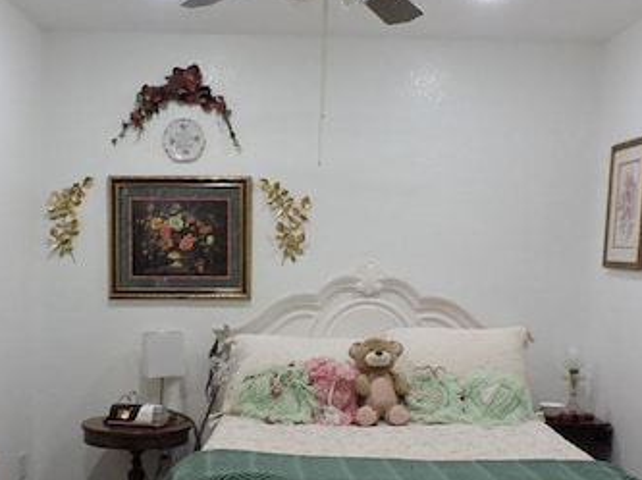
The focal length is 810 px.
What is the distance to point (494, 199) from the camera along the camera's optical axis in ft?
14.0

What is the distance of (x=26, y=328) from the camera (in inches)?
155

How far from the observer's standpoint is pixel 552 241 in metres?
4.28

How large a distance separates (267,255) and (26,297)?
4.01 ft

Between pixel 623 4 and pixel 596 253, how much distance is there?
1211 millimetres

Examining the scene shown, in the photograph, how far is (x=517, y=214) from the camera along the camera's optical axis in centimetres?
427

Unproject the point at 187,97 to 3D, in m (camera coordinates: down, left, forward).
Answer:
(-0.71, 0.67, 4.14)

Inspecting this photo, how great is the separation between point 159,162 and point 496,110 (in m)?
1.75

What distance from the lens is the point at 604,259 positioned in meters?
4.07

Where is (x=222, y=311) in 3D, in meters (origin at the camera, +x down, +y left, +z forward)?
(0.37, 0.51, 4.15)

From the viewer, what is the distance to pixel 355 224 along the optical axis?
4203 millimetres

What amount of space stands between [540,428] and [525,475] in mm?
859

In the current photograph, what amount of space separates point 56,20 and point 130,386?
6.01 feet

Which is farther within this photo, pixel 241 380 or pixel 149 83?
pixel 149 83

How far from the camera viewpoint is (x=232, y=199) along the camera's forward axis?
414 centimetres

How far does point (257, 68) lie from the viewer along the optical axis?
419 cm

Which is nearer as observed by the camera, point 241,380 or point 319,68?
point 241,380

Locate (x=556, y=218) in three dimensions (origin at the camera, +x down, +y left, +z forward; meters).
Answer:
(-0.10, -1.22, 4.28)

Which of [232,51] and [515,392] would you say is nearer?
[515,392]

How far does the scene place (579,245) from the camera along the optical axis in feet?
14.1

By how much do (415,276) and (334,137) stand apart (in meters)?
0.83
